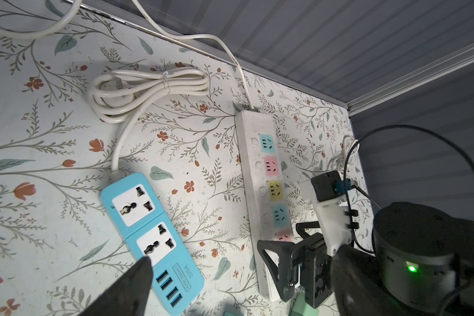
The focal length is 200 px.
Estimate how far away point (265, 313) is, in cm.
31.8
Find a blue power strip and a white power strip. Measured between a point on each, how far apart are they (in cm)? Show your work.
Blue power strip: at (143, 224), depth ≈ 22.4 cm
White power strip: at (255, 129), depth ≈ 37.0 cm
Offset across the image ≈ 18.3 cm
Depth offset = 37.0 − 22.4 = 14.6 cm
Total distance = √(offset across the image² + depth offset²) = √(18.3² + 14.6²) = 23.4 cm
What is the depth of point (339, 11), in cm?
38.1
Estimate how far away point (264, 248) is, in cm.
28.4
